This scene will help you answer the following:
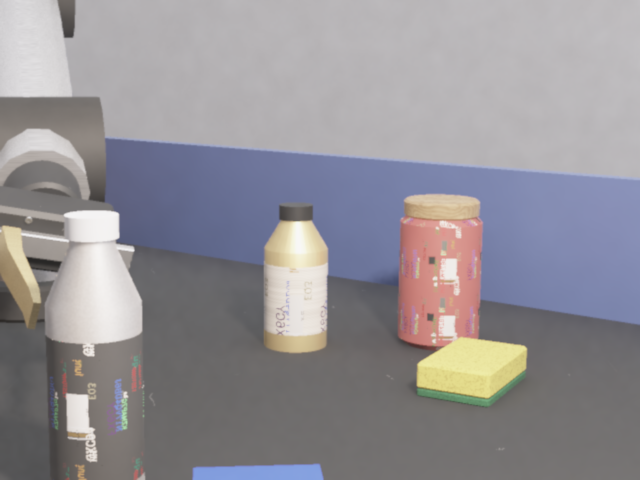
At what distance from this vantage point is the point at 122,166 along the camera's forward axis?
1.48 metres

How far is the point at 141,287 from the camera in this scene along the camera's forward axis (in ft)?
3.99

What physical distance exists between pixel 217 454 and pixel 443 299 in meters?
0.31

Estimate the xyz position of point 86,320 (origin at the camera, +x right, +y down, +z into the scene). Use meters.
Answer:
(-0.128, 0.044, 0.602)

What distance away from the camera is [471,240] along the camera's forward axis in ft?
3.14

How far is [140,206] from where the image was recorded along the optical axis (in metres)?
1.47

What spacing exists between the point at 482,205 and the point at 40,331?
1.537ft

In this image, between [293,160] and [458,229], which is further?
[293,160]

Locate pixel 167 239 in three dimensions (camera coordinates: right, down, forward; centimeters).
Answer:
(-20.0, -0.1, 144.4)

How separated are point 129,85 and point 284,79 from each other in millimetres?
626

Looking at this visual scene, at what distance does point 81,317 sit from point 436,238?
419 mm

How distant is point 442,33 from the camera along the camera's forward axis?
3733mm

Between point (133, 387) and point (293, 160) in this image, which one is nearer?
point (133, 387)

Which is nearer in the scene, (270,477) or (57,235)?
(270,477)

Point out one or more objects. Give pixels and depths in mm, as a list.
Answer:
- jar (439, 270): 953 mm

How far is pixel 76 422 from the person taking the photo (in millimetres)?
613

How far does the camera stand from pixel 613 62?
3.57 metres

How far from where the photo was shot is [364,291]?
3.965ft
